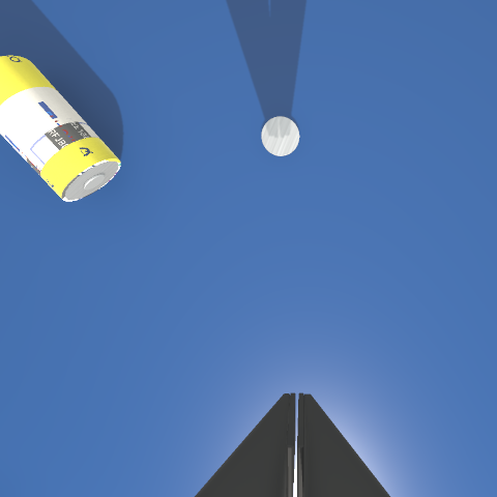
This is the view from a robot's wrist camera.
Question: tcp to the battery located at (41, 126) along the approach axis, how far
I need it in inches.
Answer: 1.5 inches

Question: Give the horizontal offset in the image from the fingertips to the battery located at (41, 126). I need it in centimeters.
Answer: Left 11.5 centimeters

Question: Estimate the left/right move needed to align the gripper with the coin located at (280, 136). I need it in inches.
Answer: Left 0.4 inches

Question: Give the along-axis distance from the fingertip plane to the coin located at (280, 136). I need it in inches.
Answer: 2.8 inches

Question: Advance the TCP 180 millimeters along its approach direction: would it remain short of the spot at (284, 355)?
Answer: No

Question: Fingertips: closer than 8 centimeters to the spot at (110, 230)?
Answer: No

